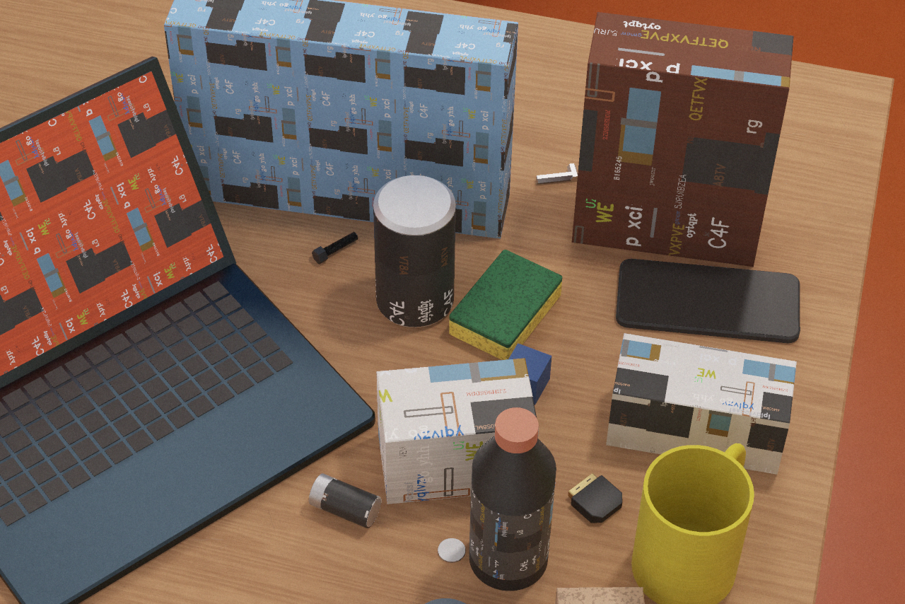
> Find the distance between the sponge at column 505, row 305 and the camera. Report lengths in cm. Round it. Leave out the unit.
154
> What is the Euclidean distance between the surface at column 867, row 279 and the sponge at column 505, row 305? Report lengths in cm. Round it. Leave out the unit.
121
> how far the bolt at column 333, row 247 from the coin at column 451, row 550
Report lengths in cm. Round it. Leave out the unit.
32
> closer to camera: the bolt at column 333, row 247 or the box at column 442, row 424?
box
